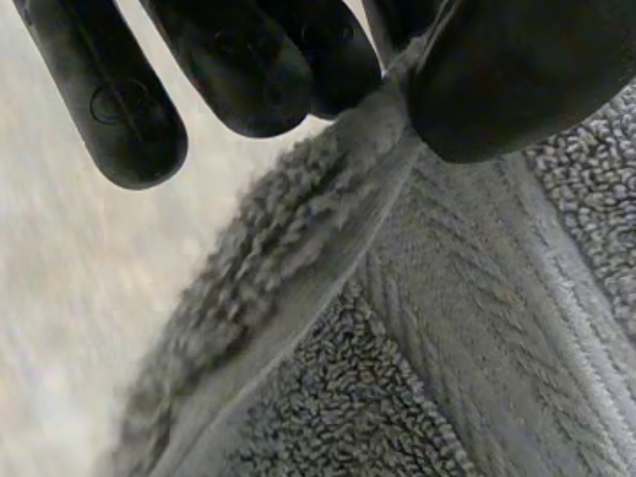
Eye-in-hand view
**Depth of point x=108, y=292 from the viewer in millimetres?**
Around 623 mm.

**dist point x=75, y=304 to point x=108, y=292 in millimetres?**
About 30 mm.

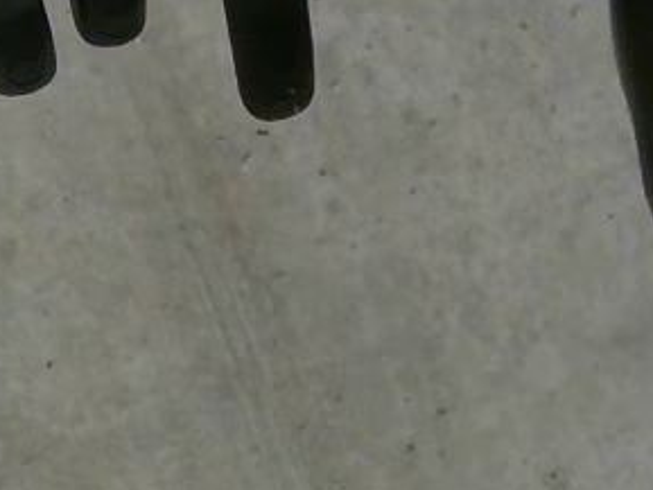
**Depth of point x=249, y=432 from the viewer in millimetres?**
Around 654 mm.

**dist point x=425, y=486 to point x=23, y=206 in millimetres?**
About 375 mm.

